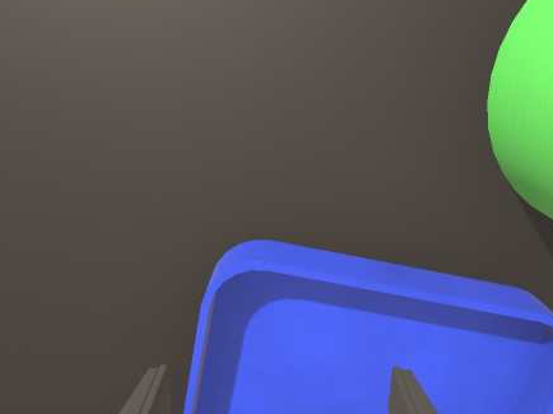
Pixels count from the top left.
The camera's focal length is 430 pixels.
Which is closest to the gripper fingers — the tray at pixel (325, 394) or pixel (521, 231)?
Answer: the tray at pixel (325, 394)
